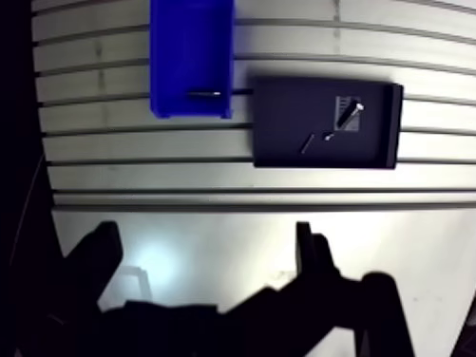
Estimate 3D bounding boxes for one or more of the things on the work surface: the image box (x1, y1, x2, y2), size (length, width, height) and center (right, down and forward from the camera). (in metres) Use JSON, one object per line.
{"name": "black tray", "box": [252, 77, 403, 168], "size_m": [0.209, 0.128, 0.025], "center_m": [0.125, -0.077, 0.500]}

